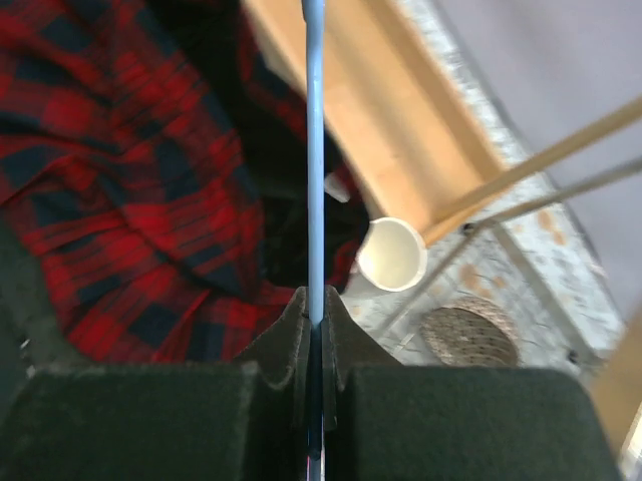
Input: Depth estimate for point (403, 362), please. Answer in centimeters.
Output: It's about 50.9 centimeters away.
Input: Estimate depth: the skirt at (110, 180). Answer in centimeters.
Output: Roughly 42.1 centimeters from the viewpoint.
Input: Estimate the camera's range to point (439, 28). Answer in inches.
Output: Point (439, 28) sits about 28.1 inches away.
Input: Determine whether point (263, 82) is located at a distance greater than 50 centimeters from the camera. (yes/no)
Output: no
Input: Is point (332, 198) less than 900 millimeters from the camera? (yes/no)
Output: yes
